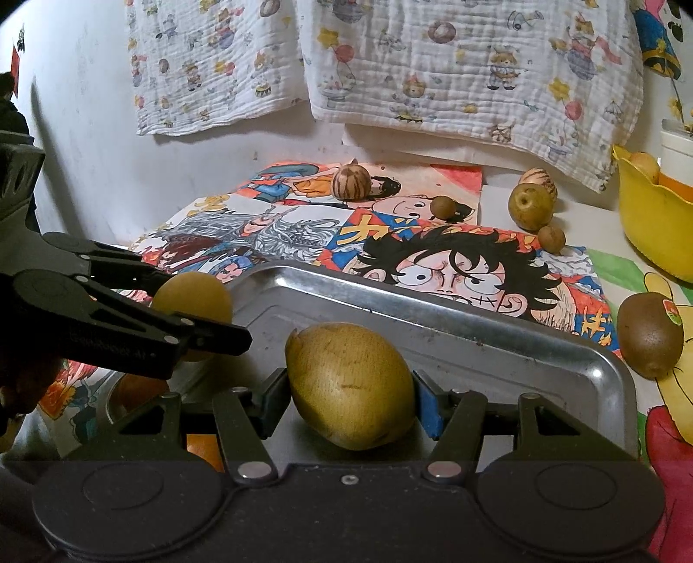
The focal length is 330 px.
(1) After a top-bottom mirror of this image, would the yellow fruit @ <193, 299> sit in the left or right half? Return JSON.
Solution: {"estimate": "left"}
(2) If a loop walks image rows from top to bottom, which of the yellow fruit @ <193, 299> or the striped round fruit @ <351, 182> does it hit last? Return JSON.
Solution: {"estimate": "the yellow fruit"}
(3) Scanning the photo bottom row first and moving up, which gets encountered later, the striped round fruit @ <351, 182> or the orange fruit @ <130, 390>? Return JSON.
Solution: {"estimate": "the striped round fruit"}
(4) If x runs from the photo's left edge rightward, is the speckled yellow-green pear @ <351, 386>'s x minus the orange fruit @ <130, 390>'s x negative? Return JSON.
Solution: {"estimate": "no"}
